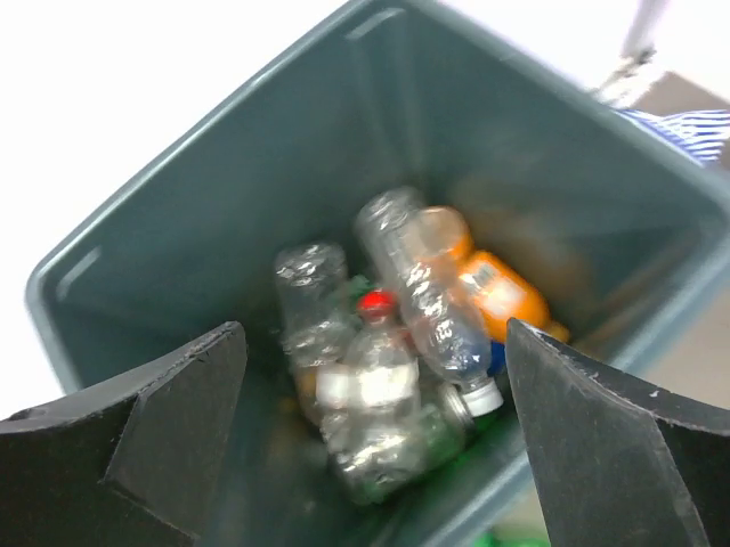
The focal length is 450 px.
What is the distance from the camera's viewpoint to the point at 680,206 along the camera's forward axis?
0.717 feet

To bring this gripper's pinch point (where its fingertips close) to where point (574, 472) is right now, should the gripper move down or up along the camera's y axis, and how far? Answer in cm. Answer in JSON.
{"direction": "down", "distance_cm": 2.4}

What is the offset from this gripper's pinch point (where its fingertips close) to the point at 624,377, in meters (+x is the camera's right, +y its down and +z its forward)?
(0.053, 0.003, -0.056)

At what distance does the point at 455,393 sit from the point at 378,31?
1.006ft

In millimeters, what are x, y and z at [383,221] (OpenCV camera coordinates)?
(13, -53, 453)

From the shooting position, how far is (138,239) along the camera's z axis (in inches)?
11.90

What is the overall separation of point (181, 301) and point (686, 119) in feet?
2.019

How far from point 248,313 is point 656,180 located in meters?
0.359

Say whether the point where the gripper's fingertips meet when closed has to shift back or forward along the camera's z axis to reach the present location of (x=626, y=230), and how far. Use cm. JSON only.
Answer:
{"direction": "forward", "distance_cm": 11.5}

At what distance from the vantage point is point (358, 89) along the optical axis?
0.336 metres

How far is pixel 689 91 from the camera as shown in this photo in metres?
0.594

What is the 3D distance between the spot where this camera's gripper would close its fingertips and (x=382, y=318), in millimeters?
309

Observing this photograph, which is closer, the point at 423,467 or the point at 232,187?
the point at 232,187

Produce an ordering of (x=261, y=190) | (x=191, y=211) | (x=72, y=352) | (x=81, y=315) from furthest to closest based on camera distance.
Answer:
(x=261, y=190)
(x=191, y=211)
(x=81, y=315)
(x=72, y=352)

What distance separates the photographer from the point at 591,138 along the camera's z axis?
0.781 ft

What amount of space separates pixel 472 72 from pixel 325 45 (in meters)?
0.098

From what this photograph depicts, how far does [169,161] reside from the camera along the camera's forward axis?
0.281 meters

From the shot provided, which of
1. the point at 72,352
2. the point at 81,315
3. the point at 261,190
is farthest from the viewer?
the point at 261,190

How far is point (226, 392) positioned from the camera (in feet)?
0.427

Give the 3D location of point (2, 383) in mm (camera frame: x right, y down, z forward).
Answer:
(-360, 107, 431)

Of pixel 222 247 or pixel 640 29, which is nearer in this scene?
pixel 222 247

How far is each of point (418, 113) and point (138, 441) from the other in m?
0.339

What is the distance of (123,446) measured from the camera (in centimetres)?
7.9

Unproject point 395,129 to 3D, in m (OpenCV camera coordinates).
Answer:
(0.021, -0.127, 0.388)

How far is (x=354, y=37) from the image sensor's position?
301 millimetres

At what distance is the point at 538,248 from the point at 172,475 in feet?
1.103

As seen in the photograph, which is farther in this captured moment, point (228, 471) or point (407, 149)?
point (407, 149)
